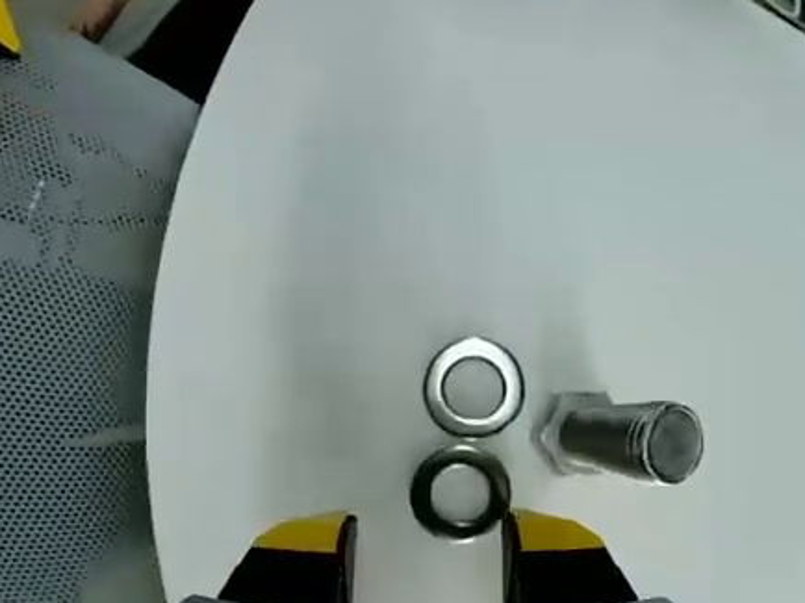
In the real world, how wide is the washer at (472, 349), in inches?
about 1.4in
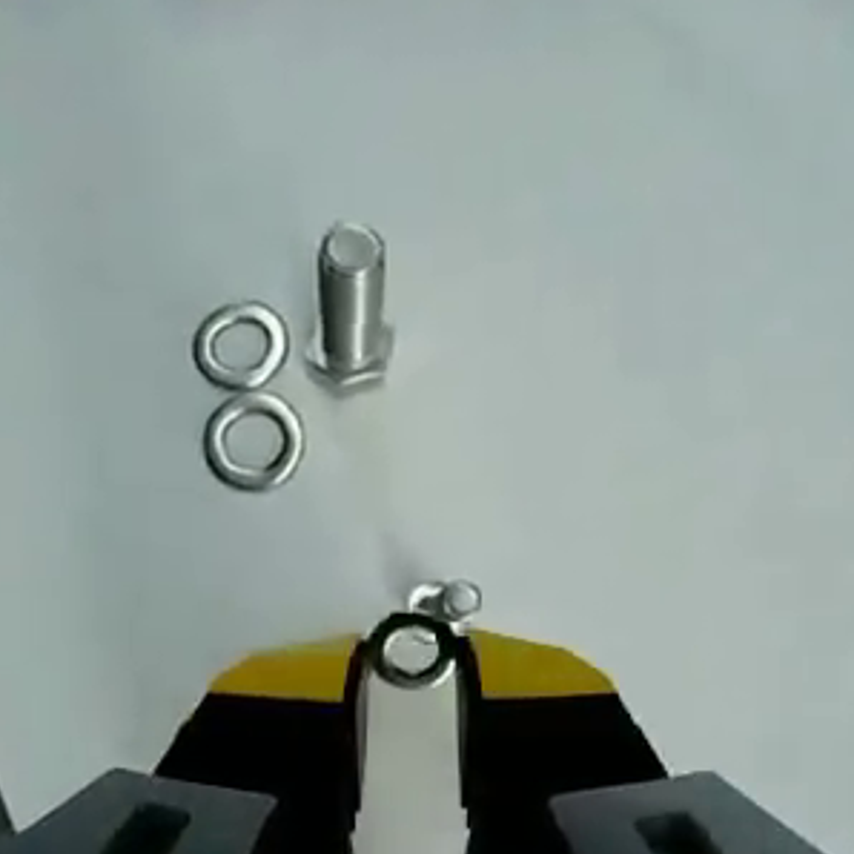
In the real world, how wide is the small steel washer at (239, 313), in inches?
about 1.4in
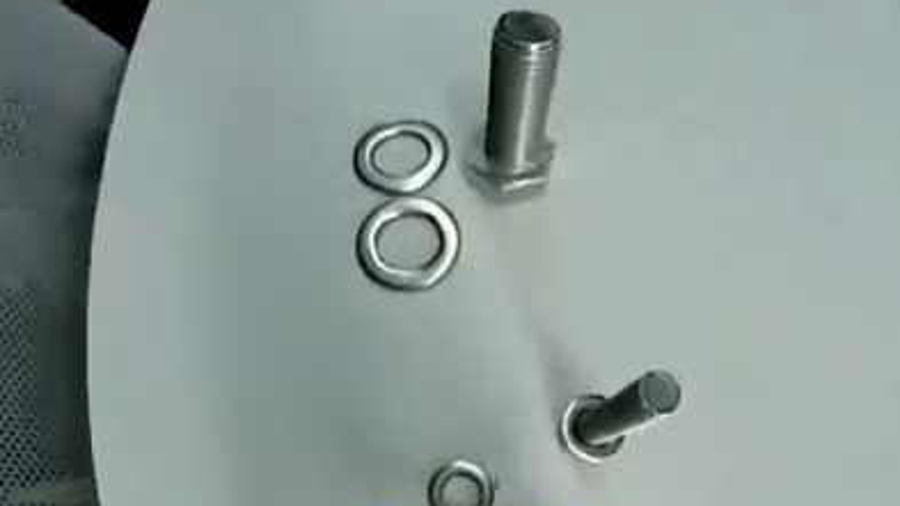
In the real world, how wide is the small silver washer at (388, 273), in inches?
about 1.3in
